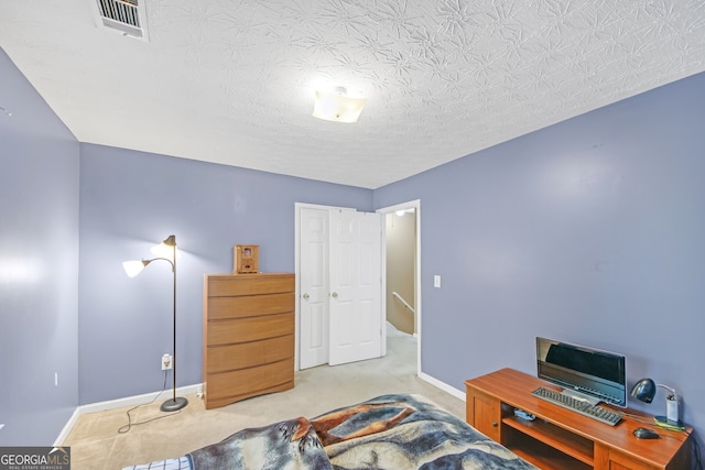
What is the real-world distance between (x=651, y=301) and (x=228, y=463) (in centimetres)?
242

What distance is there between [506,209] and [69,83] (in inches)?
127

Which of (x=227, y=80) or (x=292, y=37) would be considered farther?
(x=227, y=80)

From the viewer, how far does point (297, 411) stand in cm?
274

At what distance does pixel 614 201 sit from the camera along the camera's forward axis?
78.3 inches

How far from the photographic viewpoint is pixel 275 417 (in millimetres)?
2631

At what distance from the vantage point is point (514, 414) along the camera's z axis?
2121 millimetres

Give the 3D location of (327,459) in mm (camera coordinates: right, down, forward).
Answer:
(-96, 870, 1167)

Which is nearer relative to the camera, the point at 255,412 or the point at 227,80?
the point at 227,80

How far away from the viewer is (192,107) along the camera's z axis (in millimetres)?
2070

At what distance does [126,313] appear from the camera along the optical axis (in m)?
2.87

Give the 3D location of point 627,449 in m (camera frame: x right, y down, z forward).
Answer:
(1.35, 1.06, 1.48)

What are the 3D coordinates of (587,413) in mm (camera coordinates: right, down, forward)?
(1402, 1064, 1797)

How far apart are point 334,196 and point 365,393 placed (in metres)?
2.45

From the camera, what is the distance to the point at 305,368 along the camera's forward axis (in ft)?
12.5

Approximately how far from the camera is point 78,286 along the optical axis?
106 inches

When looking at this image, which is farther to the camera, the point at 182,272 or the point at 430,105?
the point at 182,272

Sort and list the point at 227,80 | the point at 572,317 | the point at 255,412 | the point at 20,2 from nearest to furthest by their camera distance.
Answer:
the point at 20,2
the point at 227,80
the point at 572,317
the point at 255,412

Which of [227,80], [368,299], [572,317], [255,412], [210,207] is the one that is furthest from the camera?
[368,299]

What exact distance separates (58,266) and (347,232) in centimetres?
284

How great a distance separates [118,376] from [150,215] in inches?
61.0

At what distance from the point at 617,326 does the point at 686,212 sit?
0.78 meters

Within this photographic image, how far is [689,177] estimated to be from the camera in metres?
1.70
